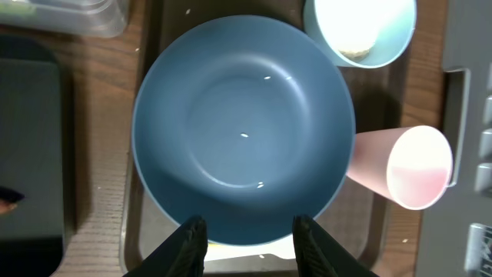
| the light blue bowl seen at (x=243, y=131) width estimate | 0.20 meters. |
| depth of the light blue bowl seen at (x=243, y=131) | 0.26 meters. |
